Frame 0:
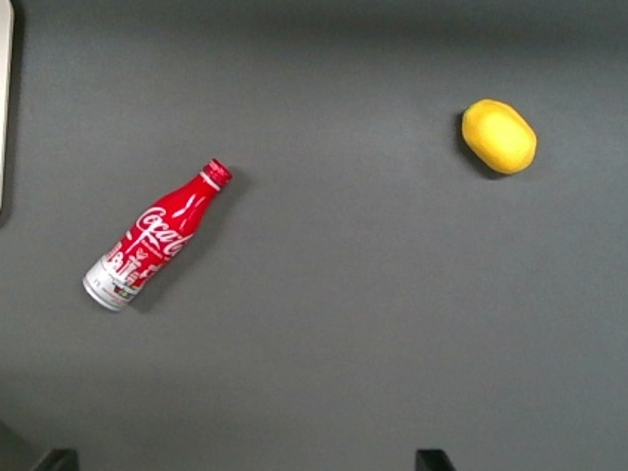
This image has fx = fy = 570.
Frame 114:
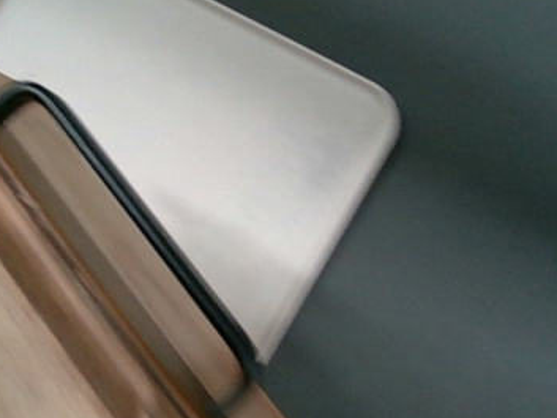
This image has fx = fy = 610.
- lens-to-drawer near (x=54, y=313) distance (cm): 18.9
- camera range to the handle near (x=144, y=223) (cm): 22.4
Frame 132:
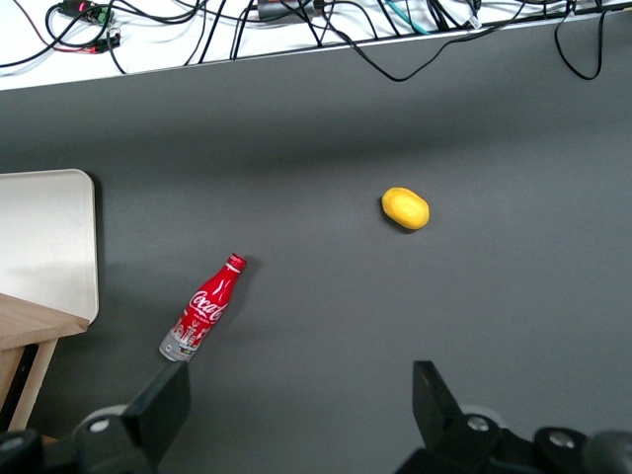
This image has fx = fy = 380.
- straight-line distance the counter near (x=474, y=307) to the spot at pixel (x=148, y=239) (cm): 56.7
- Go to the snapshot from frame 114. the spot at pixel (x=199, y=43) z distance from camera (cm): 52.6
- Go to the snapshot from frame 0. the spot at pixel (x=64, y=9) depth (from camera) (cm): 61.0
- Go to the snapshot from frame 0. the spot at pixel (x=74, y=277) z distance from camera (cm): 62.2
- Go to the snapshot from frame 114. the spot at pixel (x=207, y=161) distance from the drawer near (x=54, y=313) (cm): 33.8
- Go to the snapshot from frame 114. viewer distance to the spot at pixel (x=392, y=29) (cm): 50.5
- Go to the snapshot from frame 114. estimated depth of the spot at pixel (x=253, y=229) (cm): 51.0
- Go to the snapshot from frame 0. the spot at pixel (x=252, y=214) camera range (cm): 62.2
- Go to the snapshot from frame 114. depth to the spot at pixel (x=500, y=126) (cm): 48.9
